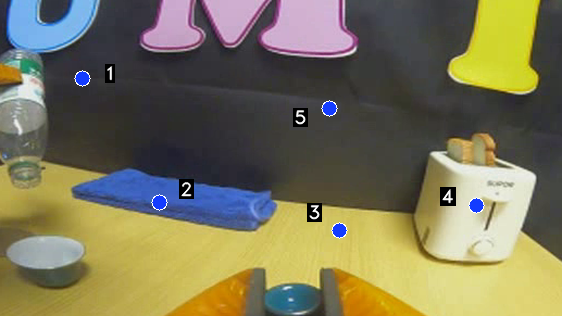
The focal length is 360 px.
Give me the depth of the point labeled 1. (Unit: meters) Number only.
0.648
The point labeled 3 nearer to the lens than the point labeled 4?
No
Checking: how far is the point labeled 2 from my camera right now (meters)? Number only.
0.554
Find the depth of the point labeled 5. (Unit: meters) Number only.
0.580
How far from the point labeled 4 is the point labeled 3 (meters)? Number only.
0.225
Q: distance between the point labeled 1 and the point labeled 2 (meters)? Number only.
0.372
